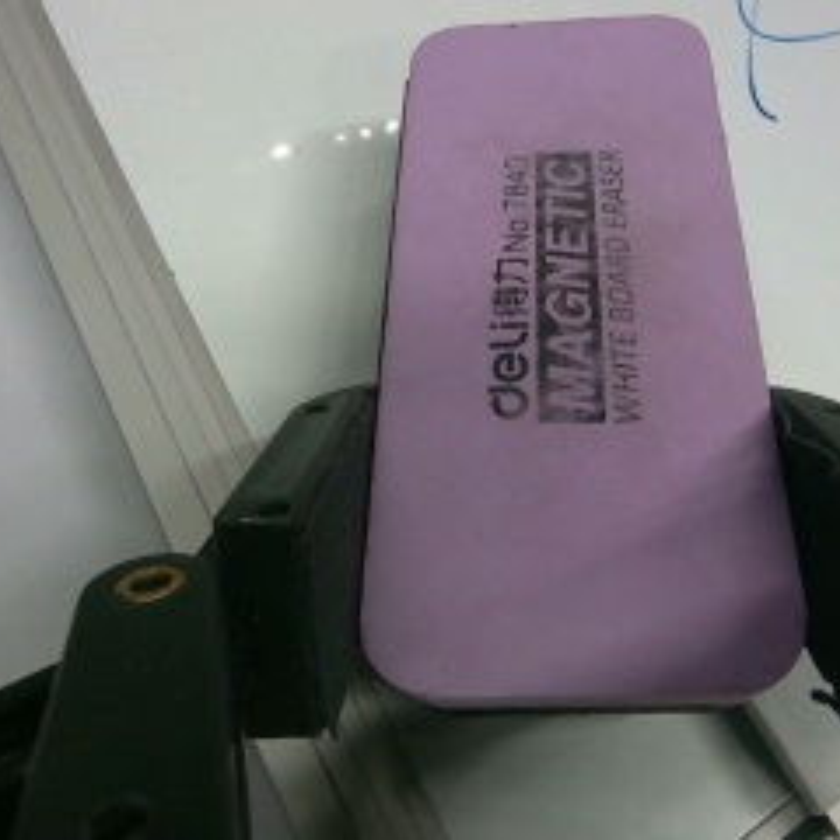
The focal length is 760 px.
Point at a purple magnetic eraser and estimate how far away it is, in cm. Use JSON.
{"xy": [582, 586], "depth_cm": 8.1}
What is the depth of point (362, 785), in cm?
10.5
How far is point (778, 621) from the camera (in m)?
0.080
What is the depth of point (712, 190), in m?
0.100
